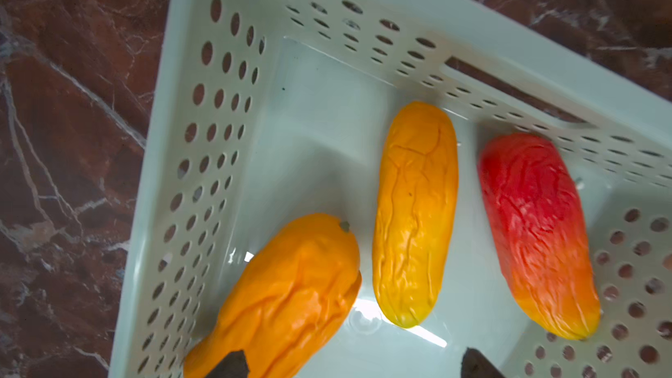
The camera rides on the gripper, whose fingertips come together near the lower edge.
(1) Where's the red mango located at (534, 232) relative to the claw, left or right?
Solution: right
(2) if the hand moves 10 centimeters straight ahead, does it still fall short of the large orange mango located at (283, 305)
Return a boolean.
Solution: false
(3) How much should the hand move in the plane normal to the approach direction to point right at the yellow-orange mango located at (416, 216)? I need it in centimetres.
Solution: right by 3.4, up by 1.9
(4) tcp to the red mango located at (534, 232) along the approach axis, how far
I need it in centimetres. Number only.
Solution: 6.5
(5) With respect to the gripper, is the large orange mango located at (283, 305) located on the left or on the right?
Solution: left
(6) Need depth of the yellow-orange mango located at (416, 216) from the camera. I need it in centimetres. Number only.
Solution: 14.6
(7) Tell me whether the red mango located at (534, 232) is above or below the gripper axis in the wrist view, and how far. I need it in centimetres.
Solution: up by 1.1
